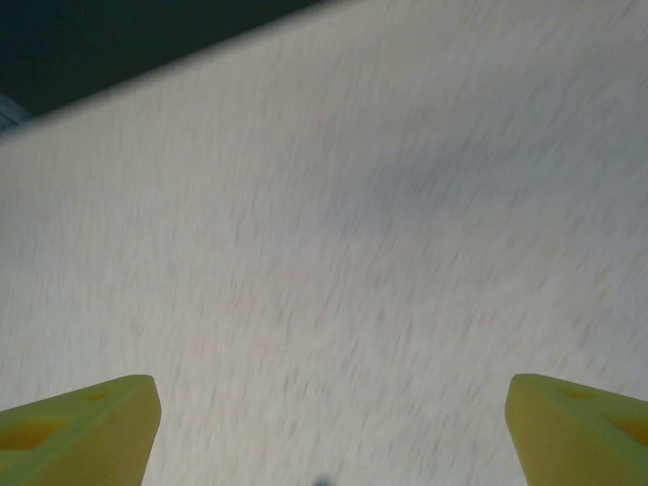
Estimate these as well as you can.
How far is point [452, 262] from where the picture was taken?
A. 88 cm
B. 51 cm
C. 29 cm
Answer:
C
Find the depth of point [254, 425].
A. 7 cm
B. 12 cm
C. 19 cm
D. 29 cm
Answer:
D
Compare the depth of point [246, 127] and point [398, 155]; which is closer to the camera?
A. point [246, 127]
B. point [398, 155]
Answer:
B
